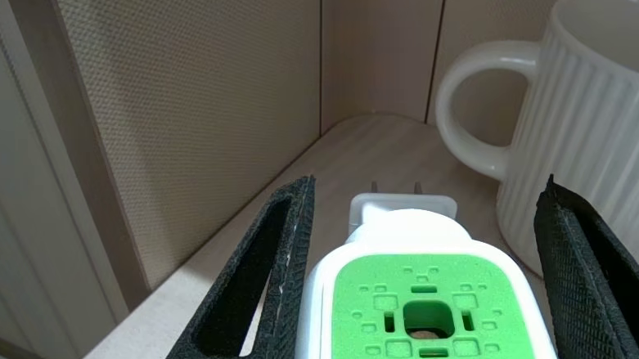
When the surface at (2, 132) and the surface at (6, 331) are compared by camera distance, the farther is the surface at (6, 331).
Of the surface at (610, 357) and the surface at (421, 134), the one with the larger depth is the surface at (421, 134).
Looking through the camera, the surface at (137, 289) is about 211mm away.
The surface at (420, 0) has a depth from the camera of 269mm.
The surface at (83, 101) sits 158mm from the camera.
